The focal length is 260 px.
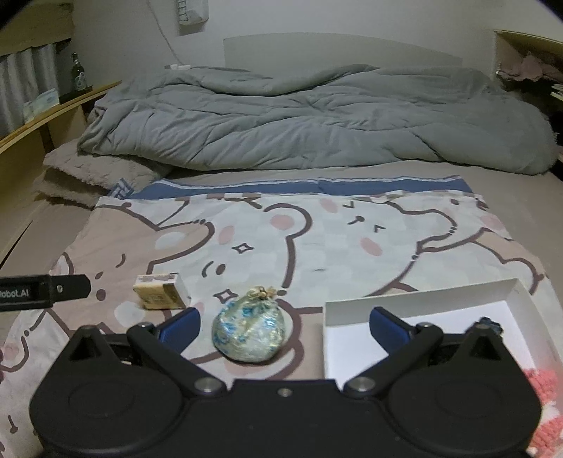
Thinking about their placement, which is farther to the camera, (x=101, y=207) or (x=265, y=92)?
(x=265, y=92)

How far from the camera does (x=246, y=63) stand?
0.95 m

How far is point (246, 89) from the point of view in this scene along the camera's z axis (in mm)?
829

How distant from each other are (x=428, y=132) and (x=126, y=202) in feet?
2.82

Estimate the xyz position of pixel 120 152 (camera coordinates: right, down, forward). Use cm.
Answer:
(-47.4, -26.1, 59.9)

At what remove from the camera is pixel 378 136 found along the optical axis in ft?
2.22

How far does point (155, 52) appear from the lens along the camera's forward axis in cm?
87.0

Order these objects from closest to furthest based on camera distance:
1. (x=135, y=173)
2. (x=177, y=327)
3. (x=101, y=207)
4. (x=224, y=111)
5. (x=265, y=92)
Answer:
(x=177, y=327) < (x=101, y=207) < (x=135, y=173) < (x=224, y=111) < (x=265, y=92)

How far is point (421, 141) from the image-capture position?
0.67 meters

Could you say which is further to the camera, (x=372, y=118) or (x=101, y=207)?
(x=372, y=118)

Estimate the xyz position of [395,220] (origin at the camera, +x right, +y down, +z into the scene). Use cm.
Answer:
(21.1, -4.8, 48.0)

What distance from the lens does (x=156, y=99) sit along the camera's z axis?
70.3 cm

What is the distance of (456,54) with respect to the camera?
0.84 m

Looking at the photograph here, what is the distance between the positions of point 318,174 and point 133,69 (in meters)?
1.11

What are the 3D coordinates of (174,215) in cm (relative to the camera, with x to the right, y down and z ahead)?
(-24.3, -6.3, 52.6)

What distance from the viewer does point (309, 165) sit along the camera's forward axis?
27.25 inches

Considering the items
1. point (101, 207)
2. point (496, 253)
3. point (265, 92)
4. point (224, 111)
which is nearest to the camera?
point (496, 253)

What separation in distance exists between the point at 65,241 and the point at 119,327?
0.39m

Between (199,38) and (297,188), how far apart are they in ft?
3.10

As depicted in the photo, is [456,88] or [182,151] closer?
[182,151]

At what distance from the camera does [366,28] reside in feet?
2.73

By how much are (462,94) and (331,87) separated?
570 mm

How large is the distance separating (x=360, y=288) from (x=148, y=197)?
50.6 cm
